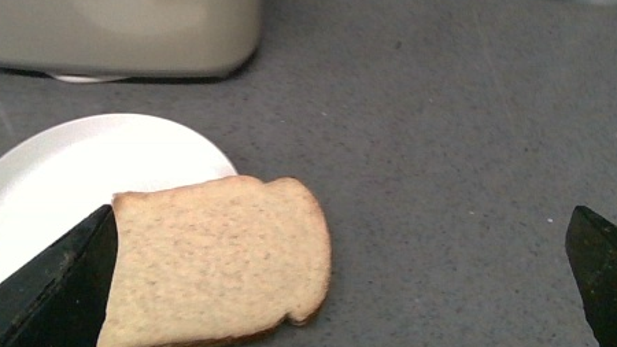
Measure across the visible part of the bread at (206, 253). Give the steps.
Actual size ≈ 10.3 cm
Edges: (196, 184), (220, 346)
Size in pixels = √((220 − 196)² + (346 − 184)²) = 164 px
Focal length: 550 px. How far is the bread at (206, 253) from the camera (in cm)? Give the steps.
Distance from the camera = focal length × actual size / size in pixels = 550 × 10.3 / 164 = 34.5 cm
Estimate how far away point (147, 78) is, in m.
0.465
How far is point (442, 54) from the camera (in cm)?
51.7
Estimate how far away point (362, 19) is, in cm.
54.4
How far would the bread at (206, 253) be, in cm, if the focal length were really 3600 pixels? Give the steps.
Distance from the camera = focal length × actual size / size in pixels = 3600 × 10.3 / 164 = 226.1 cm
